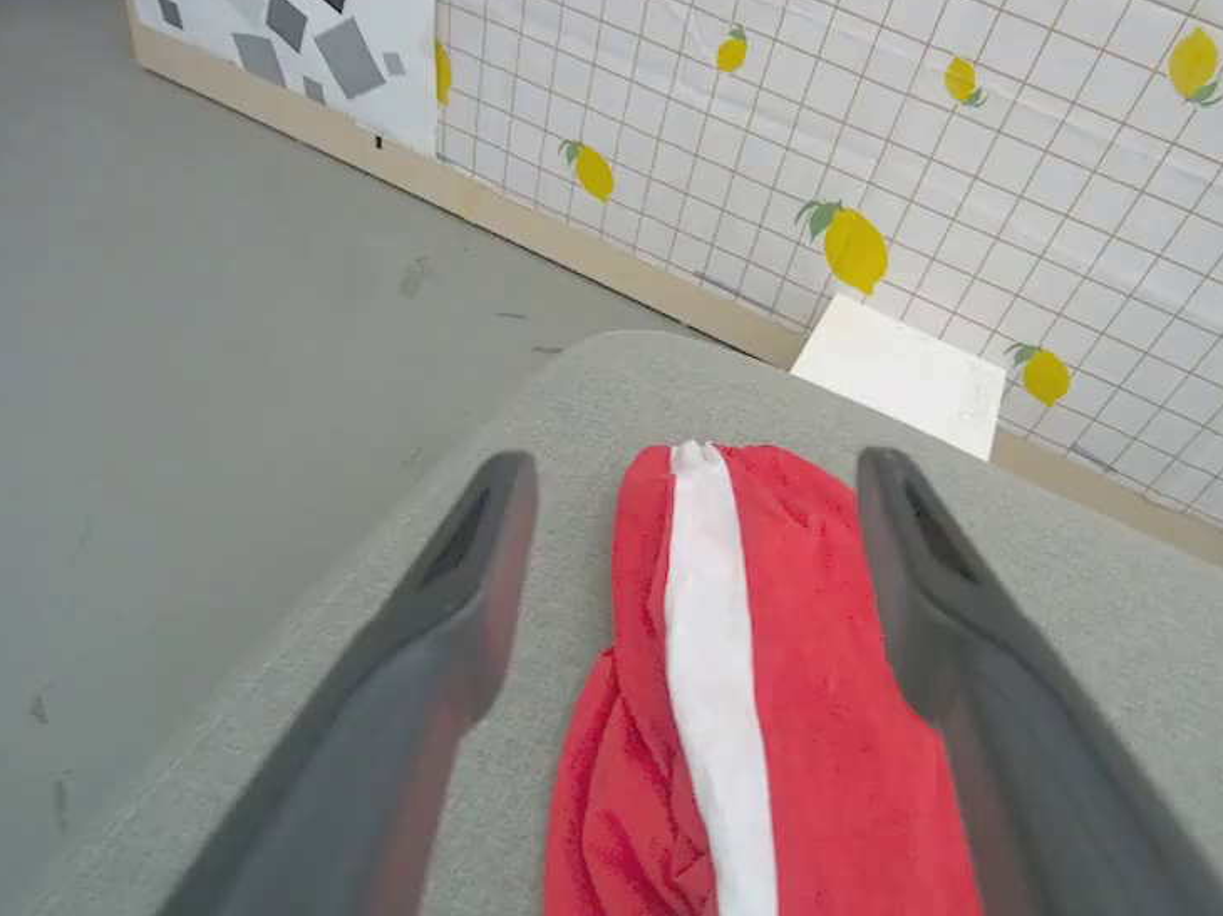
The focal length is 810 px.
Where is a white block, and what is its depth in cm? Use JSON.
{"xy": [902, 379], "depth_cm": 88.0}
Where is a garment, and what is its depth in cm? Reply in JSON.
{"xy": [764, 782], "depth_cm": 24.5}
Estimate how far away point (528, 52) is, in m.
0.96
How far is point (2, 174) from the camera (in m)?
1.03
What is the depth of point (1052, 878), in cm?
5.6
